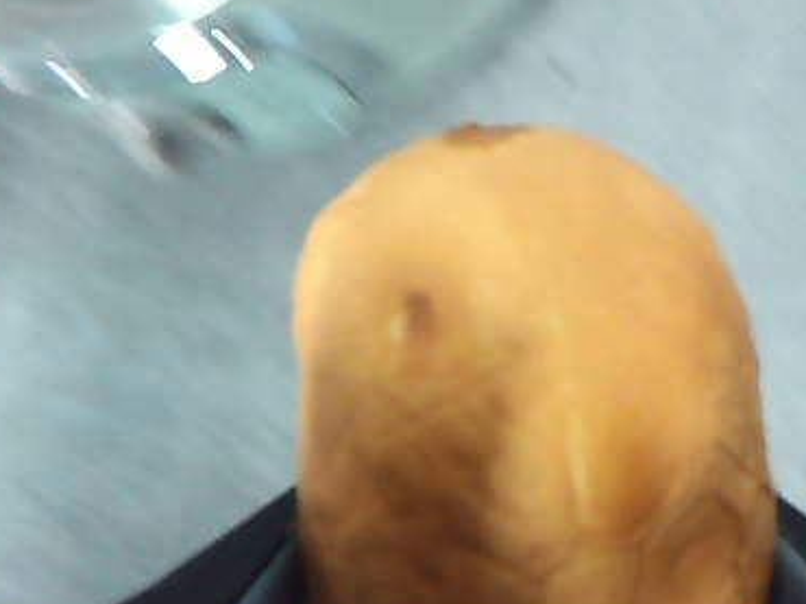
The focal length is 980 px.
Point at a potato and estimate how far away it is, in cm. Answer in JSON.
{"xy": [536, 489], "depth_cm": 8.3}
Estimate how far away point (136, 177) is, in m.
0.407
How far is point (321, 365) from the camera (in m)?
0.094
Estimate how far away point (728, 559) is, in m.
0.096
